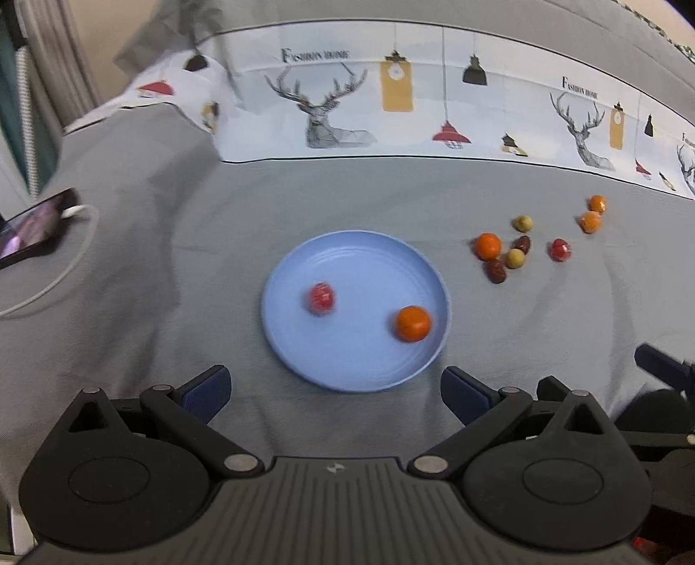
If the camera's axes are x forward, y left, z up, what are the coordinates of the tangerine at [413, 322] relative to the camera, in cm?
[31.4, -7.5, -3.3]
